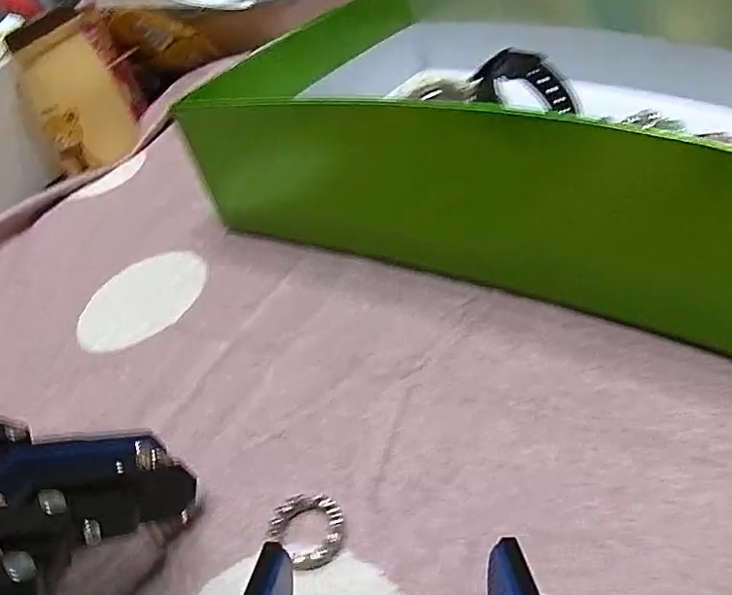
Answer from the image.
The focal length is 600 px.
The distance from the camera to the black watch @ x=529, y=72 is 28.4 cm.
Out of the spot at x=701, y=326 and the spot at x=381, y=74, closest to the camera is the spot at x=701, y=326.
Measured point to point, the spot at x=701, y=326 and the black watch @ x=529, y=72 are 17.1 cm apart.
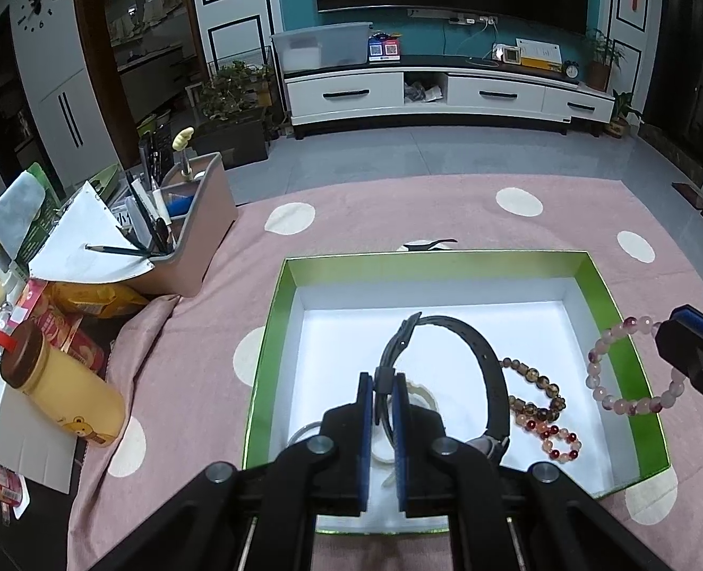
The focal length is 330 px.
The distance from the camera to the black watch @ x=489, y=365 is 12.5 cm.
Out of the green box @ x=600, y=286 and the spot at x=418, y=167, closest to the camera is the green box @ x=600, y=286.
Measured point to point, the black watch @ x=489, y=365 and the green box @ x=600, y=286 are 18.2 cm apart.
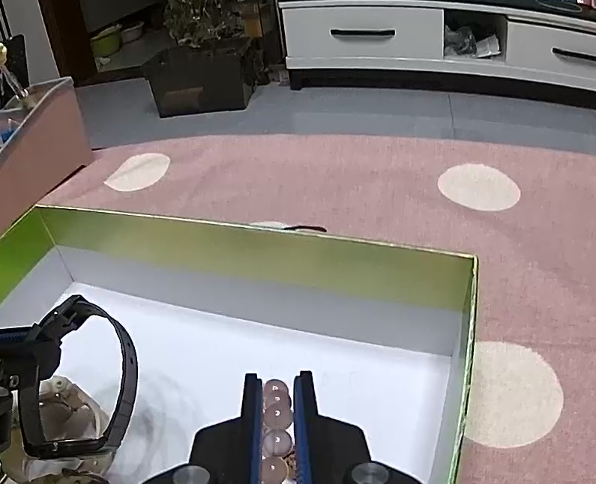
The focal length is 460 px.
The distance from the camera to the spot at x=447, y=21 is 153.5 cm.
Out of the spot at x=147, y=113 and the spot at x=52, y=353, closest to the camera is the spot at x=52, y=353.
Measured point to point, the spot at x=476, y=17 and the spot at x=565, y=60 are 37.3 cm apart.
